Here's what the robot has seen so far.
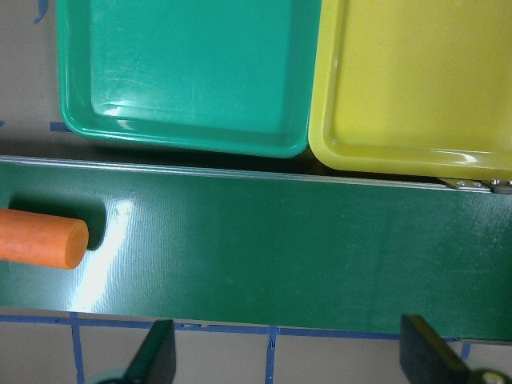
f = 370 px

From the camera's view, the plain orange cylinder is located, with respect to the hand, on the left.
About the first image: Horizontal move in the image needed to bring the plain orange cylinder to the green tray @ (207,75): right.
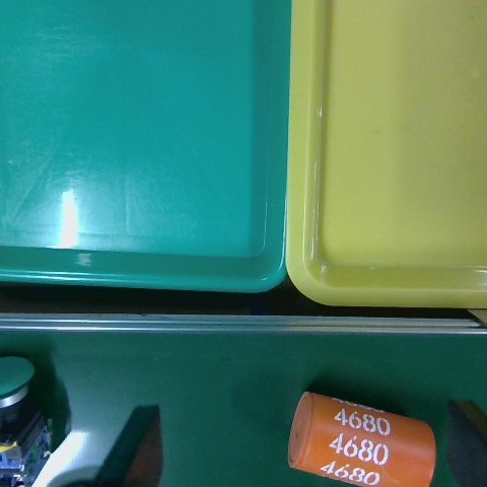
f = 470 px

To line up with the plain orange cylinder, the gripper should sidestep right.
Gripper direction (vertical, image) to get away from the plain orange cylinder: up.
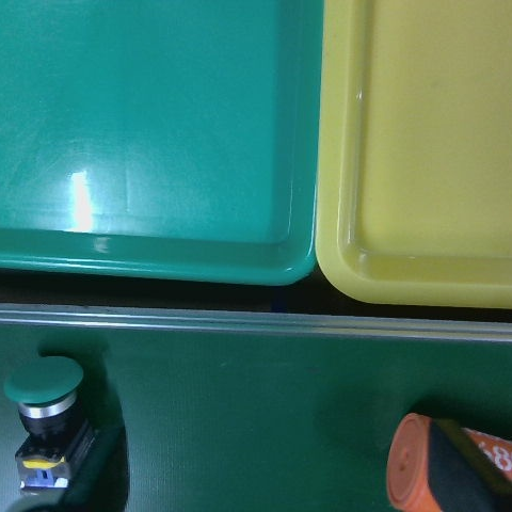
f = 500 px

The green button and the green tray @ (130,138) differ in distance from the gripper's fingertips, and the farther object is the green tray.
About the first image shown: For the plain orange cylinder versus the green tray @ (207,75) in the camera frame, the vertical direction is down.
